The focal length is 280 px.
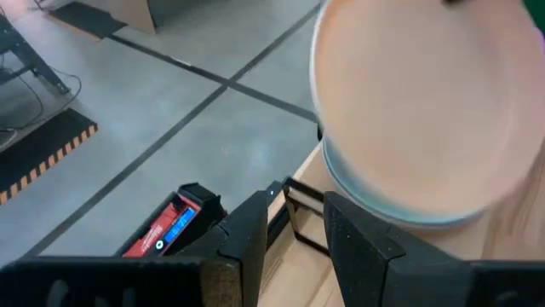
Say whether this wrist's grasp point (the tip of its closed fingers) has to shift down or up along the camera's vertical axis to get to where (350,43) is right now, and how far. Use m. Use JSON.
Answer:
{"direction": "up", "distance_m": 0.099}

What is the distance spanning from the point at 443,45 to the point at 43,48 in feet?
12.994

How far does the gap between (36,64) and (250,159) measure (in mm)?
2149

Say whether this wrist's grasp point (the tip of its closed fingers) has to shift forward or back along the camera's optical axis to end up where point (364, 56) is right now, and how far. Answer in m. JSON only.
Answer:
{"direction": "forward", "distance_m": 0.091}

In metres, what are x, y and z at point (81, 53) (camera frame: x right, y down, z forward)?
(-1.985, -1.054, 2.806)

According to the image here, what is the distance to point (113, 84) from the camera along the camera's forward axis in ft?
7.806

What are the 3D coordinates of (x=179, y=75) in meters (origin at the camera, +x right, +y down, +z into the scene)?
(-0.808, -0.683, 2.338)

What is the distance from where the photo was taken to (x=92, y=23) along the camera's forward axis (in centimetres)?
323.0

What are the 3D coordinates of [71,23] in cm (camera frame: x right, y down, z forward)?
(-244.9, -160.1, 330.0)

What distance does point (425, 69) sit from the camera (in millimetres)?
212

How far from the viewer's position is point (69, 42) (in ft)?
9.846

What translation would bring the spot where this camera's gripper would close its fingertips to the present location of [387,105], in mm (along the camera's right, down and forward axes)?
(73, -56, 92)

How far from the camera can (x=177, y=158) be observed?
1740 mm

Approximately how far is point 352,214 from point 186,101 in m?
2.182

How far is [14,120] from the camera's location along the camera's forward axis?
2.173 metres

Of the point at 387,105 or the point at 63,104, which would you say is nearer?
the point at 387,105

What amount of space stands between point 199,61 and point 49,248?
5.684ft

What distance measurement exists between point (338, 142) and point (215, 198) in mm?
964

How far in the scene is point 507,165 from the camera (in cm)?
19.7

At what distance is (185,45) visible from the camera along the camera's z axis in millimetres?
2642

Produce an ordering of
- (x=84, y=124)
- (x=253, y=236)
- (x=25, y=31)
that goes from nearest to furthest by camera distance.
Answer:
(x=253, y=236) < (x=84, y=124) < (x=25, y=31)

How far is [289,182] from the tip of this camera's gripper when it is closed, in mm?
191

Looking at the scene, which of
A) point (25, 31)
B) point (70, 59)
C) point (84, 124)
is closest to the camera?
point (84, 124)

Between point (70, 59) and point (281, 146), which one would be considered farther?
point (70, 59)

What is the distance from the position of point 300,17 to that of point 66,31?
2710 mm

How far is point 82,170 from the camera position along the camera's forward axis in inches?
70.51

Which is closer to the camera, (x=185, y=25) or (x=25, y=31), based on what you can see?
(x=185, y=25)
